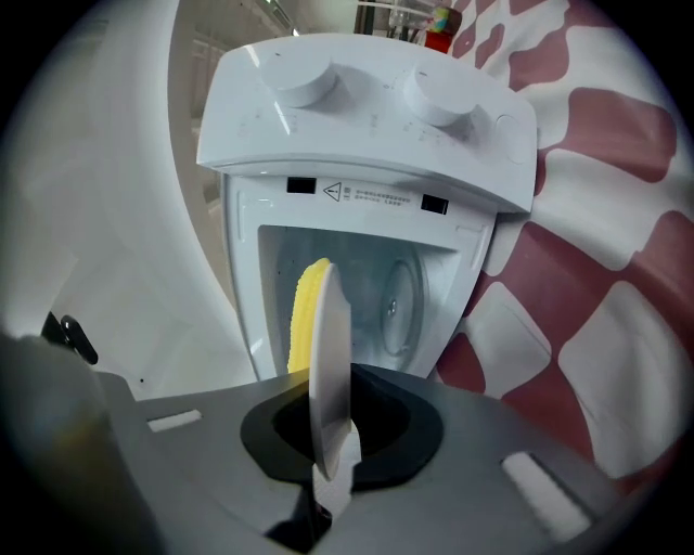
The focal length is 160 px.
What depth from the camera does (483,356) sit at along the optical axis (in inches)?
5.17

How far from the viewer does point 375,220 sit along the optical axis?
12.1 centimetres

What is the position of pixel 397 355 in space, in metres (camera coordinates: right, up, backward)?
(0.079, -0.116, -0.241)

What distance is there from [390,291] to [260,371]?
275mm

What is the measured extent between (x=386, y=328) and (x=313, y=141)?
1.043ft

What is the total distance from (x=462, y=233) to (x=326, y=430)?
17.4 cm

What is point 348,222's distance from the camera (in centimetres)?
12.3

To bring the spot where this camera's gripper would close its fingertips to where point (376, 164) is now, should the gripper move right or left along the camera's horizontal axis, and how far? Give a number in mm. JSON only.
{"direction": "right", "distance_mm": 24}

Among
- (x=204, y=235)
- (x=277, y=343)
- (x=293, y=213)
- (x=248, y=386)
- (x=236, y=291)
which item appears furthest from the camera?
(x=204, y=235)

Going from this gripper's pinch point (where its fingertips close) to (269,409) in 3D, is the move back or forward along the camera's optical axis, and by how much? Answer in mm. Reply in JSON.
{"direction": "back", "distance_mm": 55}

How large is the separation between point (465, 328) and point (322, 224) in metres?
0.194

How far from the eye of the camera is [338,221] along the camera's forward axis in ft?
0.402

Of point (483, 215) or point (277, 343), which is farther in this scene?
point (277, 343)

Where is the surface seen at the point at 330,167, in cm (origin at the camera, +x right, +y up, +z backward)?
(-1.1, 7.4, -9.3)

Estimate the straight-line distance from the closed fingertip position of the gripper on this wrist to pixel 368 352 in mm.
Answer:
300

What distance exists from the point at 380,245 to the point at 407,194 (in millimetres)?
269

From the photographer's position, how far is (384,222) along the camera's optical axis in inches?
4.78

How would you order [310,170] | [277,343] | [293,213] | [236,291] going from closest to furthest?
[310,170] < [293,213] < [236,291] < [277,343]

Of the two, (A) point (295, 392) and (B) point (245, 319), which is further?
(B) point (245, 319)

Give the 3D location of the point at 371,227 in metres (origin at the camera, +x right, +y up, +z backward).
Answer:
(0.019, 0.043, -0.124)

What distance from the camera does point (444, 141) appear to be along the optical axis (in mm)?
70

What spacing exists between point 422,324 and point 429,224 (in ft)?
0.405

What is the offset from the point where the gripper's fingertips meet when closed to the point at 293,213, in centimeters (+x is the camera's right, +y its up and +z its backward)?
(-3.5, 10.7, -1.3)

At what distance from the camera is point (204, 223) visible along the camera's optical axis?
42.26 inches

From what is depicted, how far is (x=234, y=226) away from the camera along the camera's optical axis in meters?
0.123

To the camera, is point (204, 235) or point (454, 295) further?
point (204, 235)

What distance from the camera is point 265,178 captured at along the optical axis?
0.106 m
